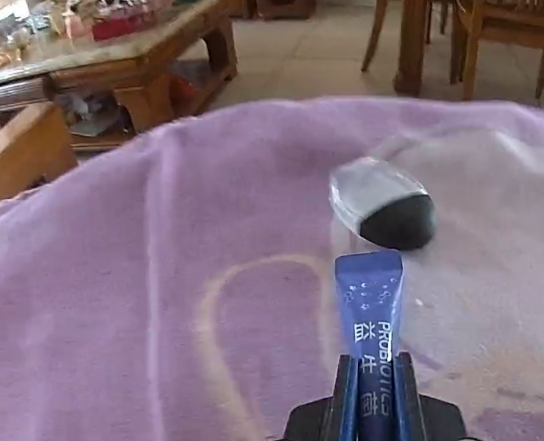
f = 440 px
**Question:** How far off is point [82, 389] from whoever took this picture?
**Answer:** 14.7 centimetres

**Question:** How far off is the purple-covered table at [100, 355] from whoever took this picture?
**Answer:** 15.7 centimetres

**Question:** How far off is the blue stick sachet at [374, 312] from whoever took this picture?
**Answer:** 12.2 centimetres

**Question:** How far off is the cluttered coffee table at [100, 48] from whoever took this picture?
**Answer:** 146.4 centimetres

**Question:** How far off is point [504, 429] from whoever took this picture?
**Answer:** 11.1 centimetres

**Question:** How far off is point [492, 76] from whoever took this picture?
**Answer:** 197.2 centimetres

